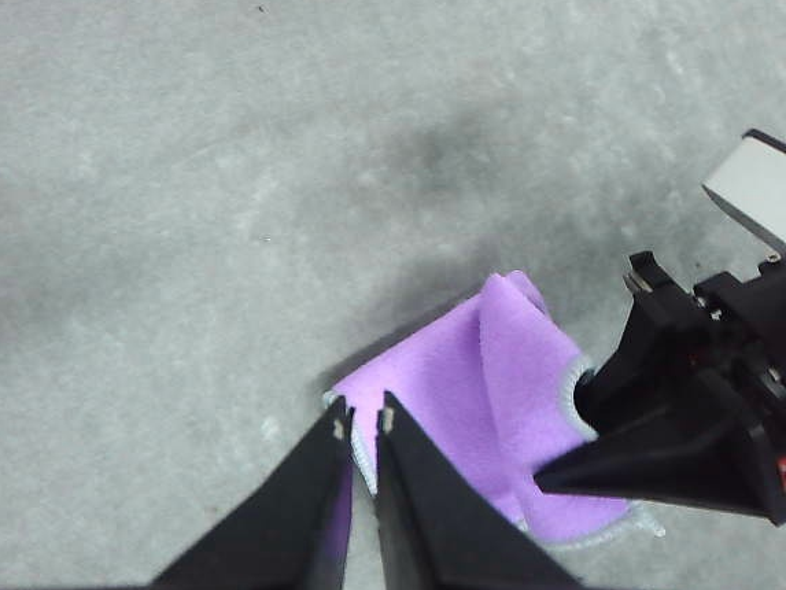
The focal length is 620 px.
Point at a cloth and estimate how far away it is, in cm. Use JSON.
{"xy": [486, 376], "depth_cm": 28.0}
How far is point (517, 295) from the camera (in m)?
0.293
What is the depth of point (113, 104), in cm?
31.8
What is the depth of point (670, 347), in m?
0.220
